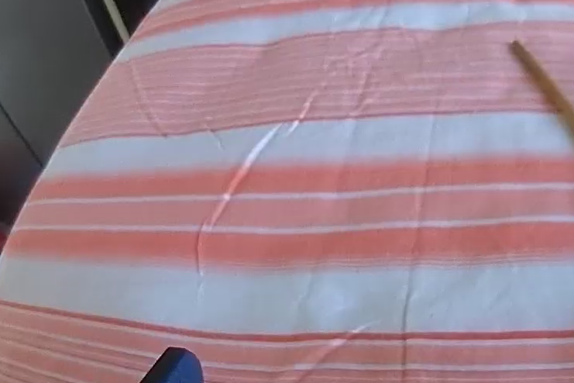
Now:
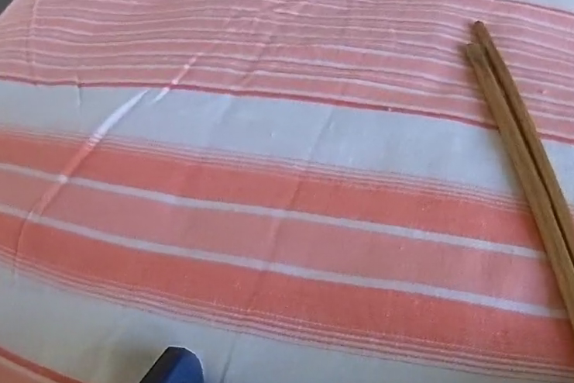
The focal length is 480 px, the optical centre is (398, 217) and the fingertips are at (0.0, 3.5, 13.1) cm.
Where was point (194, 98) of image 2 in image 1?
[324, 125]
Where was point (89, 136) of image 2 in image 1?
[240, 164]
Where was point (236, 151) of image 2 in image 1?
[371, 155]
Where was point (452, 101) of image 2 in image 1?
[517, 98]
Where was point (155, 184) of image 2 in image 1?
[313, 187]
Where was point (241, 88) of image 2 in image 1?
[358, 113]
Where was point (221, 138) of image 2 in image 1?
[357, 148]
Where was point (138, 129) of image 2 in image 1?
[283, 151]
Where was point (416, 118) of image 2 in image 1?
[495, 113]
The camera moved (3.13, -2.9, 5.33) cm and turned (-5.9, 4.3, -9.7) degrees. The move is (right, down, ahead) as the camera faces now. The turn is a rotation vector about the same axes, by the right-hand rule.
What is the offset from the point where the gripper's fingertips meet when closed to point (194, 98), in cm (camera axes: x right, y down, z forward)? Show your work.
Match in image 1: (324, 125)
Lens distortion: too large to triangulate
Depth ≈ 15.7 cm
Right of the camera ≈ -7.3 cm
Down from the camera ≈ -4.2 cm
Offset = (right, down, depth) - fingertips = (-7.3, -4.2, 15.7) - (0.0, 3.5, 13.1) = (-7.3, -7.7, 2.6) cm
Between the fingers? no
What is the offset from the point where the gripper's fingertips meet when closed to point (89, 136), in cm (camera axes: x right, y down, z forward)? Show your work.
Match in image 1: (240, 164)
Lens distortion: too large to triangulate
Depth ≈ 14.6 cm
Right of the camera ≈ -11.2 cm
Down from the camera ≈ -2.9 cm
Offset = (right, down, depth) - fingertips = (-11.2, -2.9, 14.6) - (0.0, 3.5, 13.1) = (-11.2, -6.4, 1.5) cm
Between the fingers? no
